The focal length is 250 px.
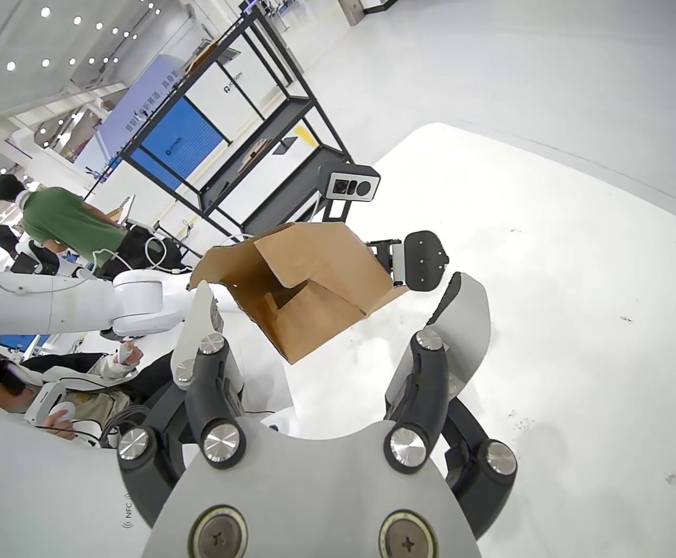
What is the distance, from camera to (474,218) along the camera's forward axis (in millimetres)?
418

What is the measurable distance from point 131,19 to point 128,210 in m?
3.616

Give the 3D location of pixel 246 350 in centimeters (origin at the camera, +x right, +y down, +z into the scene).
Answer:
(-48.5, 49.6, 147.3)

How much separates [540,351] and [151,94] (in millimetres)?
5112

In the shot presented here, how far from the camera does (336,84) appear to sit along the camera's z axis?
286.2 cm

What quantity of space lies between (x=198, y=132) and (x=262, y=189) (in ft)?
6.398

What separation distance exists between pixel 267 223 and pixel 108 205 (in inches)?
141.66

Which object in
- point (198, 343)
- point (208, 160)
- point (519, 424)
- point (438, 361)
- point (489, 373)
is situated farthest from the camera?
point (208, 160)

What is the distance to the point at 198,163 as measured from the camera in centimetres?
363.5

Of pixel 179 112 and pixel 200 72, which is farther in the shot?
pixel 179 112

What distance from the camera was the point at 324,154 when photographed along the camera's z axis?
1489mm

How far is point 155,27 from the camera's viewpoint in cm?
374.6

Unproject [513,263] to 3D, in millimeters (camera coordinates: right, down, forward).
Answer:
(267, -3, 349)

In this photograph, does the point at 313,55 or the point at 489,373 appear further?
the point at 313,55

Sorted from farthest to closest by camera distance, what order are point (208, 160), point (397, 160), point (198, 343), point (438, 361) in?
point (208, 160) → point (397, 160) → point (198, 343) → point (438, 361)

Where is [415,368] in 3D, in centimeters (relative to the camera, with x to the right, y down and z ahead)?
(2.5, 3.0, 7.2)

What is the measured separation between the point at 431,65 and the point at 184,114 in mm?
3083

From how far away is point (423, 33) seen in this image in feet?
7.550

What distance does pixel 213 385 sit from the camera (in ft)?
0.247

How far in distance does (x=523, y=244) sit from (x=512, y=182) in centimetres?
12.8

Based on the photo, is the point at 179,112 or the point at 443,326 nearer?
the point at 443,326

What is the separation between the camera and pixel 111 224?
1723mm

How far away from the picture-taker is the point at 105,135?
3552 mm
